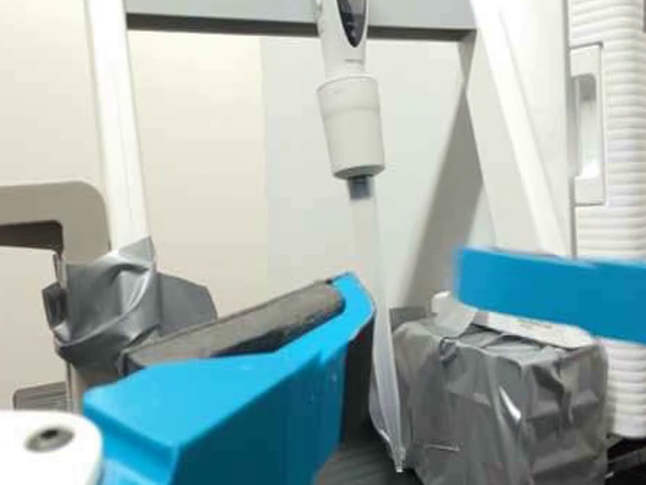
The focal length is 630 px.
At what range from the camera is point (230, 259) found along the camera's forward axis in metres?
1.020

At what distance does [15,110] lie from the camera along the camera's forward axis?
2.770ft

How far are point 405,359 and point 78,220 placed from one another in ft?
0.947

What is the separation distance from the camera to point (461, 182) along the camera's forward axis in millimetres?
514

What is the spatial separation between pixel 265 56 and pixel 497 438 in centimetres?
46.7

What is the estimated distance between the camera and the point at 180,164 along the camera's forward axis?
0.972 meters

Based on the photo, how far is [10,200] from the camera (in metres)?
0.294

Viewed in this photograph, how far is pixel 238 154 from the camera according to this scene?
101.7 centimetres

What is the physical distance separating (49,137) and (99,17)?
587 mm

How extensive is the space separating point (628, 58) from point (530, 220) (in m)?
0.130

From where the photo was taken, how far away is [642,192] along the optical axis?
451mm

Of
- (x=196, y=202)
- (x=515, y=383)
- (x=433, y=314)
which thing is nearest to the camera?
(x=515, y=383)

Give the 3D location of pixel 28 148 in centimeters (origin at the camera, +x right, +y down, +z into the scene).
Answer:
(-41.3, -13.1, 85.4)

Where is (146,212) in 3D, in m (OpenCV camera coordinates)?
(-0.093, -0.016, 0.324)

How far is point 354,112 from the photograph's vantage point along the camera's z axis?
0.368 metres

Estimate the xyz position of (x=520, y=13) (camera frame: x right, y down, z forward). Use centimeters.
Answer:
(14.4, -16.8, 46.7)

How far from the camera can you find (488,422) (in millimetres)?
418

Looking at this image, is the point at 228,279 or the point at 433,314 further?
the point at 228,279

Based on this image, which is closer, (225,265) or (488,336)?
(488,336)

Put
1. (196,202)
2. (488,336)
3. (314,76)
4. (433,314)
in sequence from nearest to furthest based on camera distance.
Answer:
(488,336) → (433,314) → (314,76) → (196,202)

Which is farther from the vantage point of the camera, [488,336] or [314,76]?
[314,76]

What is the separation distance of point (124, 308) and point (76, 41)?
2.312 feet

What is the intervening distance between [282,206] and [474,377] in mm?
325
